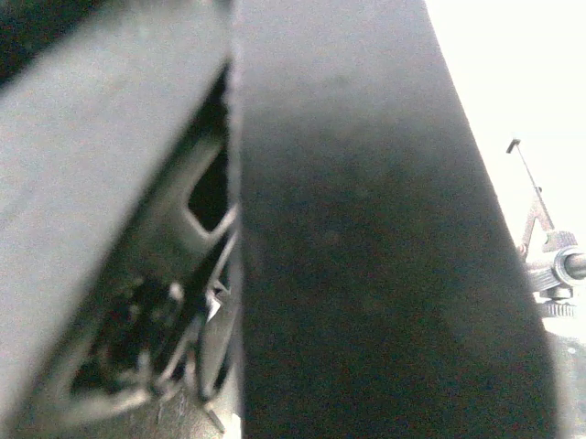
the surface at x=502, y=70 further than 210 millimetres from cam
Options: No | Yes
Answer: Yes
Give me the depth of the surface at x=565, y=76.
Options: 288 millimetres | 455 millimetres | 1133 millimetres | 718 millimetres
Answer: 288 millimetres
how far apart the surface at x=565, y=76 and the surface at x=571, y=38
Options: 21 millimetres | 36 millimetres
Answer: 36 millimetres
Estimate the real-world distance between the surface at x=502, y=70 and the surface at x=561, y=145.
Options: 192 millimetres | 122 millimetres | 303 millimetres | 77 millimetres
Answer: 77 millimetres
